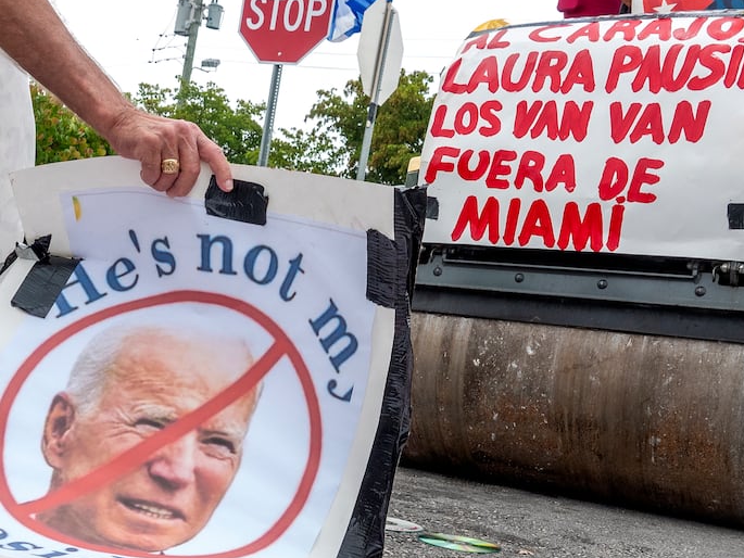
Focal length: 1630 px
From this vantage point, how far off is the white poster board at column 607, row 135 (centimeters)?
383.4 cm
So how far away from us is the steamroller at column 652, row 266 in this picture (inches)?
149.6 in
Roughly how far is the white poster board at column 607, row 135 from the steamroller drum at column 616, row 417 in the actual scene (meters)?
0.671 m
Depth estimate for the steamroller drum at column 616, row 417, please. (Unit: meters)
3.736 m
